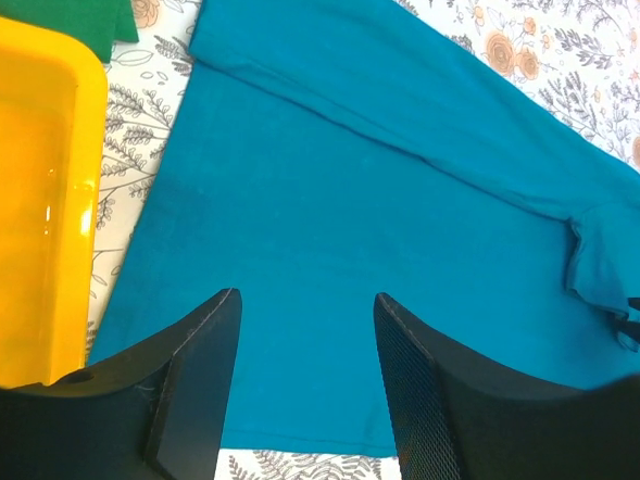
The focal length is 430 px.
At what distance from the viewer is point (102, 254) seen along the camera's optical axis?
0.750 ft

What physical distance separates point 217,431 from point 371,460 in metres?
0.24

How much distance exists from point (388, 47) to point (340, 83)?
0.181 ft

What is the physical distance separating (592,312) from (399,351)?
0.45 m

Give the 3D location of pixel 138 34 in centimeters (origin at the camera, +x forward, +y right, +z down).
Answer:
(24.2, -10.4, -11.8)

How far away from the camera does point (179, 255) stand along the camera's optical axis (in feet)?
0.82

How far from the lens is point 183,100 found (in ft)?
0.83

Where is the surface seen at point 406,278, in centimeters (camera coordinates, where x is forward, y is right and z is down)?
(33.3, 6.7, 3.0)

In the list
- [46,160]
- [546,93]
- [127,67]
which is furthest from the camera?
[546,93]

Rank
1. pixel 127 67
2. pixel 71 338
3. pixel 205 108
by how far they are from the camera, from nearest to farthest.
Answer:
pixel 71 338 < pixel 127 67 < pixel 205 108

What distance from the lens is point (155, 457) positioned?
69 mm

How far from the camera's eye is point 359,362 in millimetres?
309

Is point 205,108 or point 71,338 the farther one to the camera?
point 205,108

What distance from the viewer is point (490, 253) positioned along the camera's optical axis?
38.0cm

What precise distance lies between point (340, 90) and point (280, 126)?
0.06 meters

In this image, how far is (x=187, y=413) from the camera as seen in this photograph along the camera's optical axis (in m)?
0.09

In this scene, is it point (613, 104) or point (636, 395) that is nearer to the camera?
point (636, 395)

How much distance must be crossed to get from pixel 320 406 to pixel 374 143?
19.3 cm

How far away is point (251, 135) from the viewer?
27.4 centimetres

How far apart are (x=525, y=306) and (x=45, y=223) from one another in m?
0.39

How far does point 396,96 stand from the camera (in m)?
0.33

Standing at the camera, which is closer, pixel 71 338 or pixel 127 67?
pixel 71 338

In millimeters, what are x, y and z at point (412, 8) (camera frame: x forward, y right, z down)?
(346, 74, -187)
